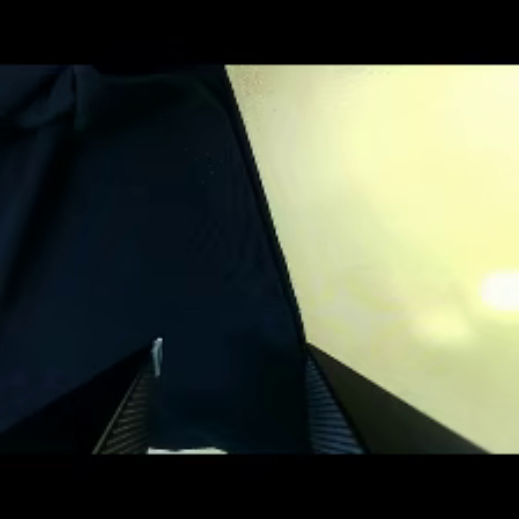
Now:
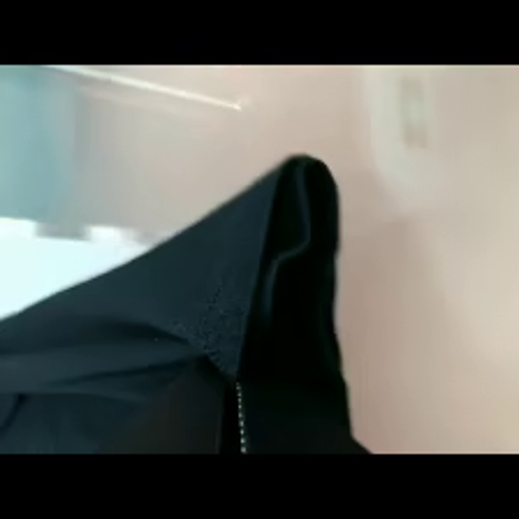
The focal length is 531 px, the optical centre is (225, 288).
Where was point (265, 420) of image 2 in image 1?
on the gripper
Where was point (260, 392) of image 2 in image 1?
on the gripper
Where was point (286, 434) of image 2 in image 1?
on the gripper
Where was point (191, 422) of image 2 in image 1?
on the gripper
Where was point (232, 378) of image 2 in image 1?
on the gripper
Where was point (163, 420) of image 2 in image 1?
on the gripper
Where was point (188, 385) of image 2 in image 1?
on the gripper
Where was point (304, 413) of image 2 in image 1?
on the gripper
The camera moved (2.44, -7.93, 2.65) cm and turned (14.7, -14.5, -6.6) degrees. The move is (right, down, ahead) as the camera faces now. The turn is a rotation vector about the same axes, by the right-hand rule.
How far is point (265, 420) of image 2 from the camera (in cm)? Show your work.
Match in image 1: it moves with the camera, so can't triangulate
Estimated depth ≈ 11.3 cm
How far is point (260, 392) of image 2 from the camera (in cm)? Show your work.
Match in image 1: it moves with the camera, so can't triangulate
Estimated depth ≈ 12.7 cm
